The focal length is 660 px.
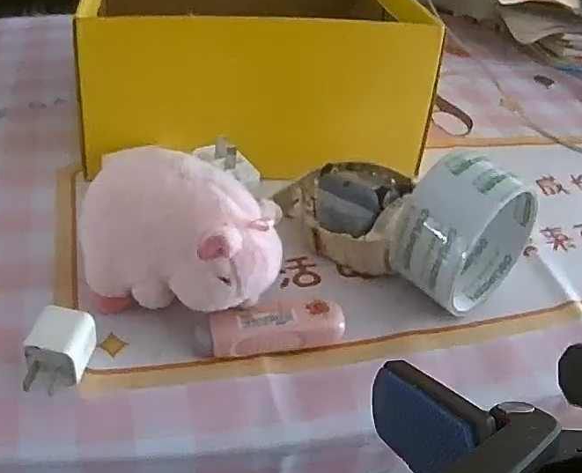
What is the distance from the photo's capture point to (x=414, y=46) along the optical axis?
41.3 cm

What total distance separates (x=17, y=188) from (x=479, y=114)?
0.408m

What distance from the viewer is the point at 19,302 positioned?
33.4 centimetres

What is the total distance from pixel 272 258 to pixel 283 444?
0.086 m

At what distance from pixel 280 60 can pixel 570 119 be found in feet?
1.167

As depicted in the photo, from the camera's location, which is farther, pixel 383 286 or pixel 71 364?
pixel 383 286

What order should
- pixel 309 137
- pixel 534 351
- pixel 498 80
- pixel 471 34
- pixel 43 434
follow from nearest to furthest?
pixel 43 434 → pixel 534 351 → pixel 309 137 → pixel 498 80 → pixel 471 34

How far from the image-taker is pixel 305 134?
436mm

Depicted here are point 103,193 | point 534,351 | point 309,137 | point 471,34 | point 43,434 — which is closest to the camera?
point 43,434

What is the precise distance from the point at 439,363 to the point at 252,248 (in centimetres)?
12.1

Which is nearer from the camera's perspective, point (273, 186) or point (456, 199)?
point (456, 199)

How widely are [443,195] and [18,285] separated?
235 mm

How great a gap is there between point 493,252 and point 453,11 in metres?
0.557

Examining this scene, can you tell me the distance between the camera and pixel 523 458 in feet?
0.268

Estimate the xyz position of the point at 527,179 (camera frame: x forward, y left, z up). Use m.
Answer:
(0.503, -0.192, 0.043)

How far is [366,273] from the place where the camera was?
1.256 feet

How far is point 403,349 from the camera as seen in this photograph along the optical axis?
342 millimetres

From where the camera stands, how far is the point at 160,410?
0.293 meters

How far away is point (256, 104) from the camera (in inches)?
16.26

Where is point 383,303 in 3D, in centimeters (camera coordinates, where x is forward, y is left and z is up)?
(36.8, -5.3, -3.8)

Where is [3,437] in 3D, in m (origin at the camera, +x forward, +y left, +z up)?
(0.265, 0.126, -0.092)

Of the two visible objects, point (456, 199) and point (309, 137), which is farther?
point (309, 137)

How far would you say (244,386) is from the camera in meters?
0.311
